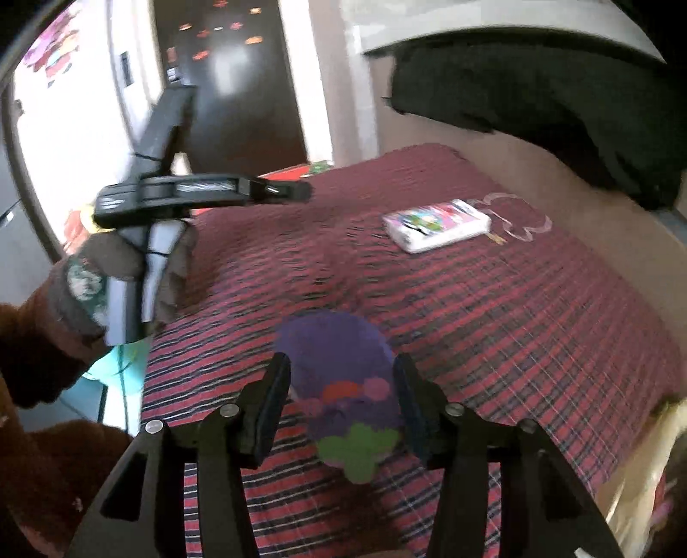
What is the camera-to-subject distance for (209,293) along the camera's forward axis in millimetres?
263

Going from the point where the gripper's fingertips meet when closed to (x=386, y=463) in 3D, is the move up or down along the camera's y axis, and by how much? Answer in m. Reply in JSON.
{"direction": "down", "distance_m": 0.064}

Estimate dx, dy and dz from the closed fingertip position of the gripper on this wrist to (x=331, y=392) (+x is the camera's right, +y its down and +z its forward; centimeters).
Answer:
(-0.7, 2.3, 1.7)

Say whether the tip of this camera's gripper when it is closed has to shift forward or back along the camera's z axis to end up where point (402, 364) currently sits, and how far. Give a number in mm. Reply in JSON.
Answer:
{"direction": "back", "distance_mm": 23}

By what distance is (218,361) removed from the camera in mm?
197

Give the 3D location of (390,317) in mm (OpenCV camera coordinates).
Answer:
(38, 21, 206)

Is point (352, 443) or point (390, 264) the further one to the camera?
point (390, 264)

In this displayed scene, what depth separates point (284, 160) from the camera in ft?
6.750

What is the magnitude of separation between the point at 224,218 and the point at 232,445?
410 millimetres

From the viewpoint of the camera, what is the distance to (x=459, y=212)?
0.263 meters

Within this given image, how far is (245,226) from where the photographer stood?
1.183 ft

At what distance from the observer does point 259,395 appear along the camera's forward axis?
0.283 ft

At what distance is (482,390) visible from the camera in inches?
5.92

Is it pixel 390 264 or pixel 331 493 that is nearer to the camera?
pixel 331 493

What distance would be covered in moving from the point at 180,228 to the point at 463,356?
23.4 centimetres

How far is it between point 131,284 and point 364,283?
0.201 meters

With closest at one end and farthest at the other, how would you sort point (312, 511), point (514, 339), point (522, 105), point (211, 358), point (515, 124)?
point (312, 511) → point (514, 339) → point (211, 358) → point (522, 105) → point (515, 124)

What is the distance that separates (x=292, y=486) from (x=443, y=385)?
11.7cm

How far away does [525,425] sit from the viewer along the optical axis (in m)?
0.063

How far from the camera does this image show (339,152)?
823mm

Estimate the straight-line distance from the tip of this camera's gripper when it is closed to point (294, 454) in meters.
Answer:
0.072

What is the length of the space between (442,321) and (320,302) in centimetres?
10.4

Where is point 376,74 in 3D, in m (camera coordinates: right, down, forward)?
(0.101, -0.641, 0.580)

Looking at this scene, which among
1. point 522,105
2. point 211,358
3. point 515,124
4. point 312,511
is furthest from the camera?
point 515,124

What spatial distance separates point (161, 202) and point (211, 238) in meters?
0.241

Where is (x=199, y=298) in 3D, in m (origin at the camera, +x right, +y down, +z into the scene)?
(-0.157, 0.009, 0.260)

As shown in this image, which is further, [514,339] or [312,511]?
[514,339]
